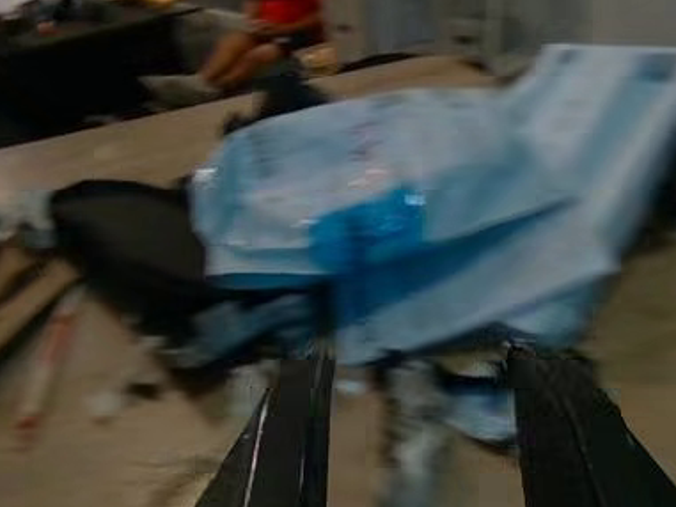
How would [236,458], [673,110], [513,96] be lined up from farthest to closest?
[513,96], [673,110], [236,458]

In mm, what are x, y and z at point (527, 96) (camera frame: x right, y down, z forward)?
(112, -93, 432)

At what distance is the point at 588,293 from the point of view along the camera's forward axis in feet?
1.111

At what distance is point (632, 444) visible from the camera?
0.080 m

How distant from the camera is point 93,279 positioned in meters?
0.461

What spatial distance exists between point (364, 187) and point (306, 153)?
0.053 meters

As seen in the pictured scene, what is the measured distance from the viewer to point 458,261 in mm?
370

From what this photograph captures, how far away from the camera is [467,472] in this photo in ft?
0.940

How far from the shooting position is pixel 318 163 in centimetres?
40.9

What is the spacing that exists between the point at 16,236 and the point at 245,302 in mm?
218

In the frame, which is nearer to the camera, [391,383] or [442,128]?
[391,383]

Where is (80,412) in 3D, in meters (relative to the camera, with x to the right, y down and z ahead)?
(-0.126, 0.078, 0.356)

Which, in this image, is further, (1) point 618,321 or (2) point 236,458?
(1) point 618,321

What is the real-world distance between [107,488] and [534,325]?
20.2cm

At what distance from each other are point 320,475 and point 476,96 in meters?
0.359

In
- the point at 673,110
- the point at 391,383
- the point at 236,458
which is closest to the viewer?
the point at 236,458

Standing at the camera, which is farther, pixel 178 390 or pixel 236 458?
pixel 178 390

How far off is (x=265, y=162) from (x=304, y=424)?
34.6 centimetres

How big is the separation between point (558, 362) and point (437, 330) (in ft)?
0.842

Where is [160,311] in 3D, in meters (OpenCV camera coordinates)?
(-0.093, 0.031, 0.381)

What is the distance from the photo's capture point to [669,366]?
0.324 meters

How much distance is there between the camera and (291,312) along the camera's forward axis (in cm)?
34.8

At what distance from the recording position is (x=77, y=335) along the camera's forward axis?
1.355ft
